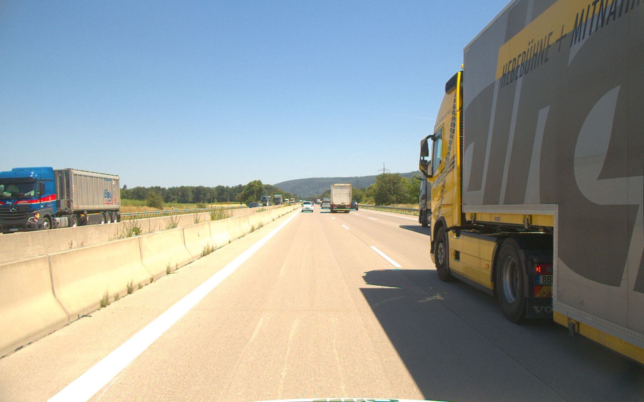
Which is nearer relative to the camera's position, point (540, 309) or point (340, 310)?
point (540, 309)

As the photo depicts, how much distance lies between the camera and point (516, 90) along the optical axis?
22.9 feet

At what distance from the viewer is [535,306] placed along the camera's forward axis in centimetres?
634

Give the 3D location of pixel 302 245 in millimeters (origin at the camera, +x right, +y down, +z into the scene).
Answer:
(-858, 1580, 18738)

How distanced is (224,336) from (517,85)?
15.4ft

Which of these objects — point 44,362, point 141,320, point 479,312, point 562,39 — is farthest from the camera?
point 479,312

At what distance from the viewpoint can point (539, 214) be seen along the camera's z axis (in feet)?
20.7

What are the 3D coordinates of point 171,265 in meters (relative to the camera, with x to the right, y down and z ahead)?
(-3.32, 1.37, 11.52)

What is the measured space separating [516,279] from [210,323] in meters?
3.96

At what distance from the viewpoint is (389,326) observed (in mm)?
6714

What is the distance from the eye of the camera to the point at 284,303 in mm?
8106

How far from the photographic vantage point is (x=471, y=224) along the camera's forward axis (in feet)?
29.4

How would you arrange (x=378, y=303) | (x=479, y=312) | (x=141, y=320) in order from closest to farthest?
(x=141, y=320)
(x=479, y=312)
(x=378, y=303)

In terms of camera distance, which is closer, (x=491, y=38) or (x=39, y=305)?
(x=39, y=305)

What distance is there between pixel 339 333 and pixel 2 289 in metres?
3.62

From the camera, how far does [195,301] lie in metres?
8.30

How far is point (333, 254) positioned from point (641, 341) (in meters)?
11.4

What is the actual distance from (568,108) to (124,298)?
22.0 feet

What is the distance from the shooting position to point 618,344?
15.4 feet

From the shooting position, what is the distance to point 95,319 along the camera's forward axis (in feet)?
22.6

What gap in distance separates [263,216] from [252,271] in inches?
967

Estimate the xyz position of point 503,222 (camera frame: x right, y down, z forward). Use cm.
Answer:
(250, 34, 769)
